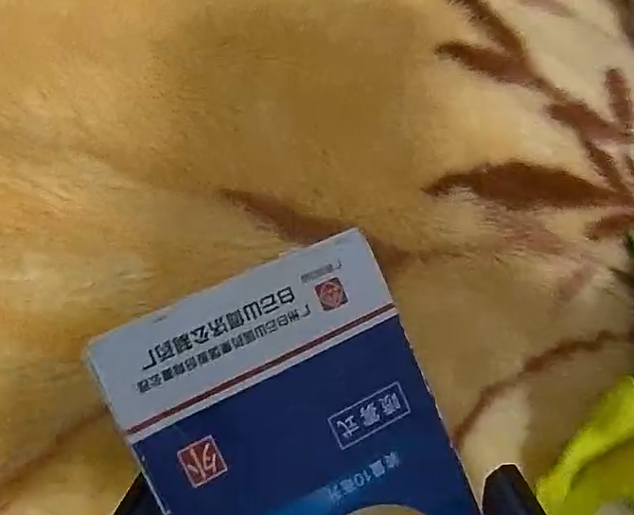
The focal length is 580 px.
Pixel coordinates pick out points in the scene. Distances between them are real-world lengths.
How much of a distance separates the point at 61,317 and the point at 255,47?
10.4 cm

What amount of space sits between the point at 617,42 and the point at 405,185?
0.175m

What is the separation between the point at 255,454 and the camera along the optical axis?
8.8 centimetres

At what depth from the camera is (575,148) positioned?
21.5cm

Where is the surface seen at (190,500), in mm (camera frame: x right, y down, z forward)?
(-20, 37, 83)

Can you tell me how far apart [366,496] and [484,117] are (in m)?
0.153

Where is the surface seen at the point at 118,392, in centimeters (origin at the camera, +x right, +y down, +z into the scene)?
(-3.1, 2.0, 8.4)

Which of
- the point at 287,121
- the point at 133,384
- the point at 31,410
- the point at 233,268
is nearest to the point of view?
the point at 133,384

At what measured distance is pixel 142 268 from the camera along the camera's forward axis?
0.141 metres

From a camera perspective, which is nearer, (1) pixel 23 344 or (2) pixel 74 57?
(1) pixel 23 344

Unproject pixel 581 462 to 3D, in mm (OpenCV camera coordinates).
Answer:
(71, 53, 138)

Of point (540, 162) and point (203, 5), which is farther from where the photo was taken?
point (540, 162)

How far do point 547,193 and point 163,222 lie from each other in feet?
0.442

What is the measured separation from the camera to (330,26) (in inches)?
7.62

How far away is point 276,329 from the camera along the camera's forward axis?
0.306 feet

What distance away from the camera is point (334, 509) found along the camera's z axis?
0.294 ft

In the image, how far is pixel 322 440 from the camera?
91 millimetres

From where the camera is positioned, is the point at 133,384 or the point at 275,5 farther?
the point at 275,5

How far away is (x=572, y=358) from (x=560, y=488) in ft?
0.165

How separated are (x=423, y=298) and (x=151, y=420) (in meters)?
0.099

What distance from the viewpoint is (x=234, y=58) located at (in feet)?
0.576

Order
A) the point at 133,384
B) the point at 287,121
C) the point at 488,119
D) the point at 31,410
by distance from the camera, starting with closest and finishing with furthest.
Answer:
the point at 133,384
the point at 31,410
the point at 287,121
the point at 488,119

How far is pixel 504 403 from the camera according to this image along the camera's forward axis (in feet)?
0.529
